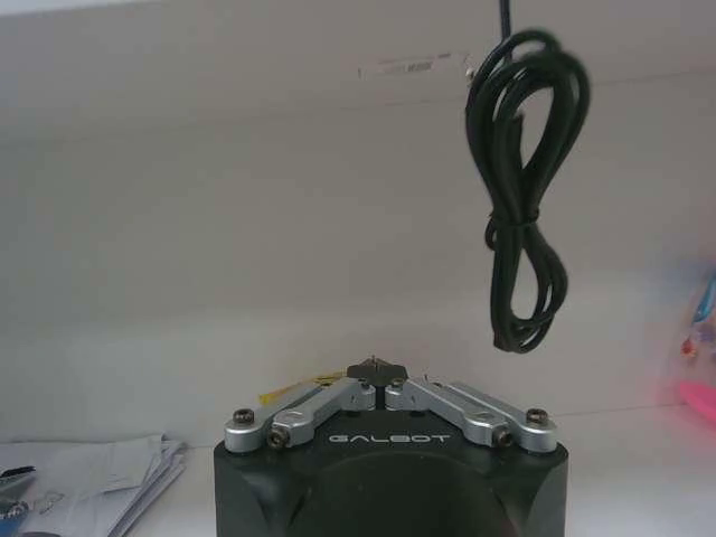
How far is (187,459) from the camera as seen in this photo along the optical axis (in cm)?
43.7

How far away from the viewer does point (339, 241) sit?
428 millimetres

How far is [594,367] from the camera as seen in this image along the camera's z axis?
1.462 ft

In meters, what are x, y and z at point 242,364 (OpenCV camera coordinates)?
(-0.114, 0.095, 0.451)

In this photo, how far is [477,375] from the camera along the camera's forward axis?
450 mm

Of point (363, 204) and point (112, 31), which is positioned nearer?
point (112, 31)

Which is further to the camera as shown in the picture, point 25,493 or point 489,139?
point 25,493

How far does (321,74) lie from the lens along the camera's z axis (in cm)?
29.3

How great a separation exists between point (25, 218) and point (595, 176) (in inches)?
21.84

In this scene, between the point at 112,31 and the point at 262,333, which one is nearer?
the point at 112,31

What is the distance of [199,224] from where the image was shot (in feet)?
1.408

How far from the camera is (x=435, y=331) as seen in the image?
44.2 centimetres

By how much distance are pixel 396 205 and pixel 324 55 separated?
0.184m

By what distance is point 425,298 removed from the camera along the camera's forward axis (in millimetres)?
436

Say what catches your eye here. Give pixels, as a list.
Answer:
- black cable [526,201]

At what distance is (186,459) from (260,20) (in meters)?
0.404

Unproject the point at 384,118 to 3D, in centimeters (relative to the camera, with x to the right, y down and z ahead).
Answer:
(2.9, -14.3, 40.5)

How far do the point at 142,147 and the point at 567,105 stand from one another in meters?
0.391
